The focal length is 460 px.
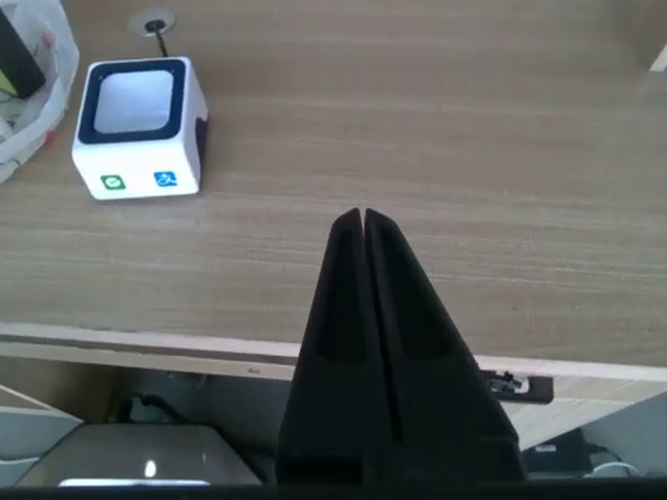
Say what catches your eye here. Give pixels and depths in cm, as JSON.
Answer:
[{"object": "scanner", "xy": [138, 128], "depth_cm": 37.3}]

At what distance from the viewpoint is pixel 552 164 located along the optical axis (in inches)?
17.05

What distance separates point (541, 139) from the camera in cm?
45.0

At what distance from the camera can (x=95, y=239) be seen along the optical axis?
0.38 m

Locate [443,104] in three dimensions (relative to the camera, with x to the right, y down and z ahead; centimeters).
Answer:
(11.5, -15.1, 47.4)

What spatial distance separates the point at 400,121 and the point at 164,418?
33.49 inches

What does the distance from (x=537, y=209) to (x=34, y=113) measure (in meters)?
0.51

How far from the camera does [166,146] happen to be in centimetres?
36.5

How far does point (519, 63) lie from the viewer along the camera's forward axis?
20.16 inches

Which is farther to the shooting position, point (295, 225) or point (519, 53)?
point (519, 53)

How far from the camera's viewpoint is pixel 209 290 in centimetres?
35.6

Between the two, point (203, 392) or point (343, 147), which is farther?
point (203, 392)

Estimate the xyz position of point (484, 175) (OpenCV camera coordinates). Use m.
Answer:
(0.139, -0.069, 0.423)

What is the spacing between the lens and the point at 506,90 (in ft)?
1.59

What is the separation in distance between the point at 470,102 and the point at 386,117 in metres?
0.09

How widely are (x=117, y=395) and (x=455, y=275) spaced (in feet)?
3.01

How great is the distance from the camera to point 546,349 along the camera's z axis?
1.117ft

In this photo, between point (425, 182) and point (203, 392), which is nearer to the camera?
point (425, 182)
